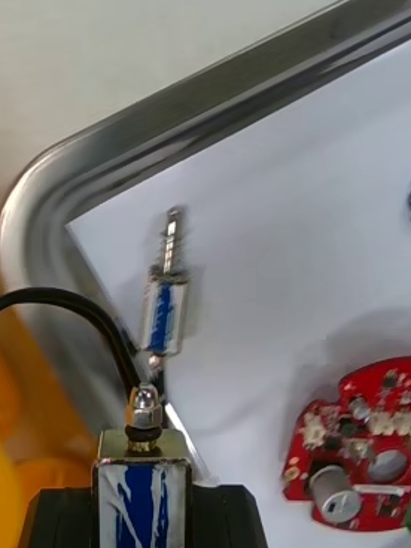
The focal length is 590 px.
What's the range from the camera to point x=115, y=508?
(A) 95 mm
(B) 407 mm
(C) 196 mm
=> A
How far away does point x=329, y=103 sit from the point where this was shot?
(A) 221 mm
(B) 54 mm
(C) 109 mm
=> A
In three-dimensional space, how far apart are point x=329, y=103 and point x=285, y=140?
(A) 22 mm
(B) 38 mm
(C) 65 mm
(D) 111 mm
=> A
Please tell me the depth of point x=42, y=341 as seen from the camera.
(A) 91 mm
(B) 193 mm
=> B
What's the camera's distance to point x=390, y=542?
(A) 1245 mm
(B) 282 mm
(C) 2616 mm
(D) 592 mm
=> B
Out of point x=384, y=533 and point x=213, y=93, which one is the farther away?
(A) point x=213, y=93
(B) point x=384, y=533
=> B
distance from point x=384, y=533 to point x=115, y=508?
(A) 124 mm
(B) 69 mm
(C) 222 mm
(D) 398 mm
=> C
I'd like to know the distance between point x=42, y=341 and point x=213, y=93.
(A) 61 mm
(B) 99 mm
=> B
